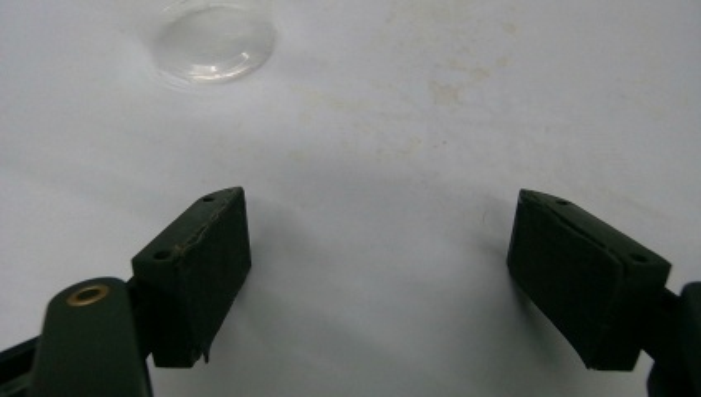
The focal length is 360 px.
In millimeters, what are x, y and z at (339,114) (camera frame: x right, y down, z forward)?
(-3, -30, 129)

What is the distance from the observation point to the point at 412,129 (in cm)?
12.6

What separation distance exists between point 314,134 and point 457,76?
0.200 ft

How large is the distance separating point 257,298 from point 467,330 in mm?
57

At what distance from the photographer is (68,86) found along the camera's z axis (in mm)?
132

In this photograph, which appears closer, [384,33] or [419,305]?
[419,305]

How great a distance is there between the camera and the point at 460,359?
9.2cm

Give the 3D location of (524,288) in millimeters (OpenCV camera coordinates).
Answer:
(43, 22, 87)

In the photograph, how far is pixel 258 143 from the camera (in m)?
0.122

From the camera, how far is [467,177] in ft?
0.386

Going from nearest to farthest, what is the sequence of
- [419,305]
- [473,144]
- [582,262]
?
[582,262]
[419,305]
[473,144]

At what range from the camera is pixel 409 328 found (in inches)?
3.75

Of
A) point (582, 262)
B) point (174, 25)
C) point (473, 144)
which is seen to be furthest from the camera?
point (174, 25)

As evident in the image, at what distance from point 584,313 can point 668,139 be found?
10.2 cm

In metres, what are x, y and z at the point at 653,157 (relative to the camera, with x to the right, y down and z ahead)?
(0.106, -0.014, 0.124)

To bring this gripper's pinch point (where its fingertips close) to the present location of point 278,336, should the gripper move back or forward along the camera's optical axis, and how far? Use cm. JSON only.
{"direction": "back", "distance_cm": 1.9}

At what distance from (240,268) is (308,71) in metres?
0.085

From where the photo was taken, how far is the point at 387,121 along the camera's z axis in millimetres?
128

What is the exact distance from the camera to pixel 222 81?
135 millimetres

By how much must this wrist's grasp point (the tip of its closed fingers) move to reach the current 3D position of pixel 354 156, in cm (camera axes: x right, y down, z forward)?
(-0.7, -2.3, 0.8)

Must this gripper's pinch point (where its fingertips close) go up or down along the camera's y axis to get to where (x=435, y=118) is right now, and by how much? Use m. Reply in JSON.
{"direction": "up", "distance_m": 0.037}

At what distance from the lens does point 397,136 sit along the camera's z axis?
0.125 m

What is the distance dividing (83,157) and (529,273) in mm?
138

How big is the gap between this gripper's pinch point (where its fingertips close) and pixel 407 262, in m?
0.015

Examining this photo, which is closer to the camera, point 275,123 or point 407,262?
point 407,262

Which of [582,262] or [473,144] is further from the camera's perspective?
[473,144]

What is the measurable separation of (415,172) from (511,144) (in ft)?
0.120
